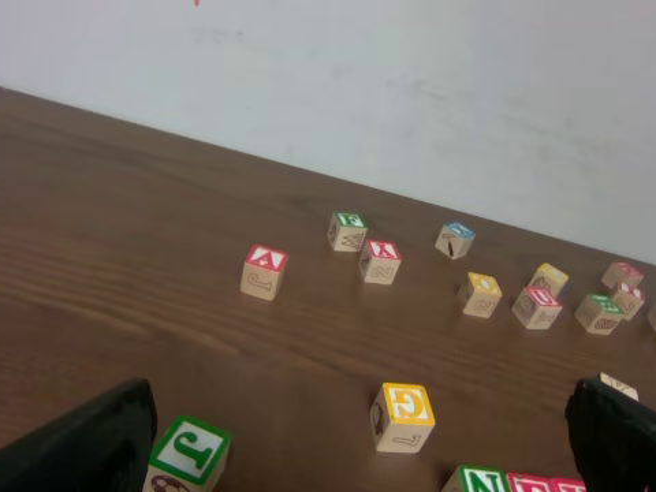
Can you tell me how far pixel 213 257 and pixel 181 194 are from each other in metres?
0.116

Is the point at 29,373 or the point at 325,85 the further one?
the point at 325,85

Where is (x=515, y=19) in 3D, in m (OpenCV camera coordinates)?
(0.223, -0.269, 0.510)

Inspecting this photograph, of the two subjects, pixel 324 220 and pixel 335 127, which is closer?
pixel 324 220

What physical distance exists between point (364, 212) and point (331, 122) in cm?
13.1

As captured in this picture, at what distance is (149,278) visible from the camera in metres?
0.365

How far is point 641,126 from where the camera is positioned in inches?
21.93

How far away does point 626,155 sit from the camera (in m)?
0.577

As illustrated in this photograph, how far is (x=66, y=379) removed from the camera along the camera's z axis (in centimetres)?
27.3

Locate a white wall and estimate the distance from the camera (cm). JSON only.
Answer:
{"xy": [466, 111], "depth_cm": 56.6}

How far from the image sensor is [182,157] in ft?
1.835

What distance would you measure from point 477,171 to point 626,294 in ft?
0.790

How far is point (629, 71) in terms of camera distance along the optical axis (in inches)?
20.72

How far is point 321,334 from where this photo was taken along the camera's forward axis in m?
0.358

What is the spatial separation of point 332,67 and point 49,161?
1.088 ft

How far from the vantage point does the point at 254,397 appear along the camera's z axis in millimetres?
293

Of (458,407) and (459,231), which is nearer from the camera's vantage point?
(458,407)

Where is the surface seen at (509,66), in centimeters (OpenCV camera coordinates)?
(22.5, -22.3, 53.5)
